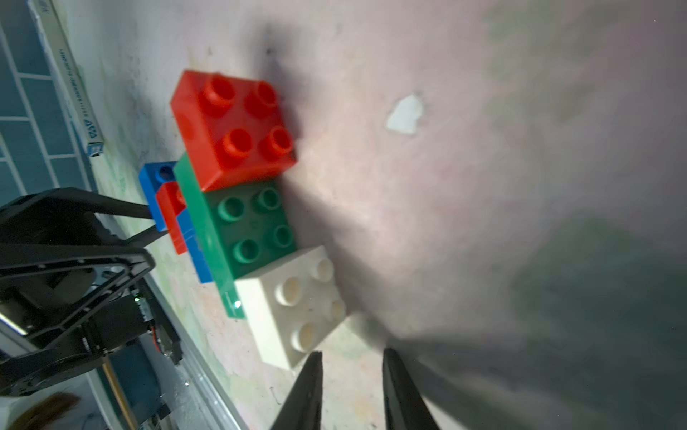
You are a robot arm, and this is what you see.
I want to know how far point x=458, y=223 is from the camera. (in cm) Leave out the unit.
6.6
Estimate, in the real 3D scene, the distance from point x=458, y=223 to point x=256, y=304. (in cm) Leave out the unit.
6.8
Let me know the depth of point x=406, y=199. (in cm) Leave out the unit.
7.4
For this image, determine the depth of point x=188, y=140. (in cm) Leave out the unit.
8.2
Depth to point x=242, y=111, please. (in cm) Leave out the unit.
8.3
